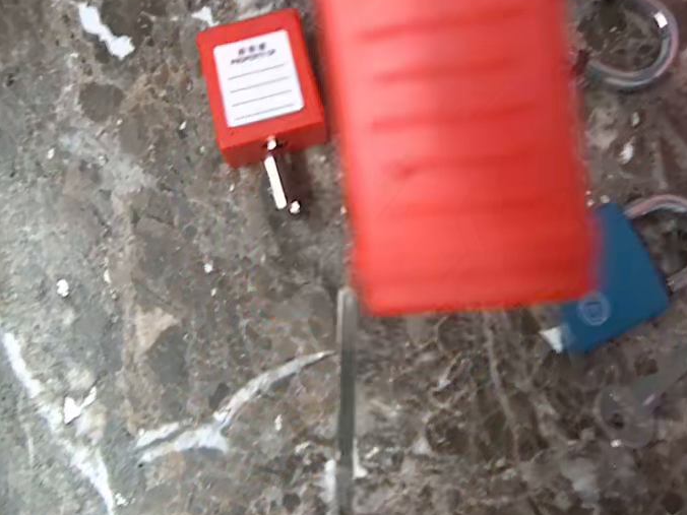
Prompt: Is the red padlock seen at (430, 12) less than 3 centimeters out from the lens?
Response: No.

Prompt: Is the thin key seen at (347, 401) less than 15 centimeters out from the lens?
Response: No.

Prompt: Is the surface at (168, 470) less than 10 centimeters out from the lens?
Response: No.

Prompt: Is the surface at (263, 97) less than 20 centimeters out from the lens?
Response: No.

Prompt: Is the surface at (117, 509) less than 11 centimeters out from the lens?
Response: No.

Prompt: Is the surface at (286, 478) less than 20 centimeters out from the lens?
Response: No.

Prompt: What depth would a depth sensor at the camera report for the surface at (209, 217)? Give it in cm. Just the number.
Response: 25.3

